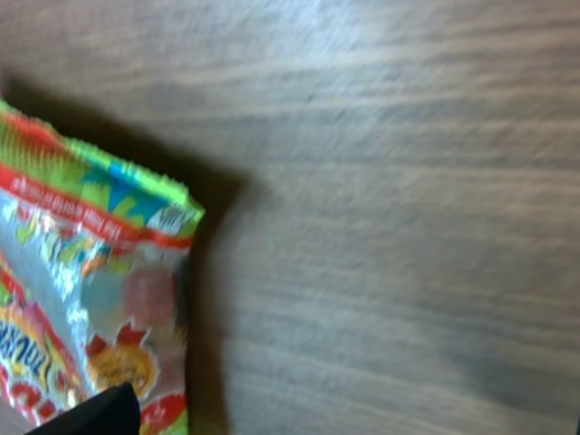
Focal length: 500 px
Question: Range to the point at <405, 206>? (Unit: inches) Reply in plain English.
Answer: From the viewpoint of this photo, the point at <405, 206> is 5.0 inches away.

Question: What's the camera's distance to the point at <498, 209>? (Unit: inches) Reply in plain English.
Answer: As far as I can tell, the point at <498, 209> is 4.4 inches from the camera.

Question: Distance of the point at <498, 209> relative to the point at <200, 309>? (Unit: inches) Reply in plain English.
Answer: From the point at <200, 309> to the point at <498, 209> it is 4.7 inches.

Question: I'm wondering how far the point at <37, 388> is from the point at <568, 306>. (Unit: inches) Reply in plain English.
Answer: The point at <568, 306> and the point at <37, 388> sit about 8.8 inches from each other.

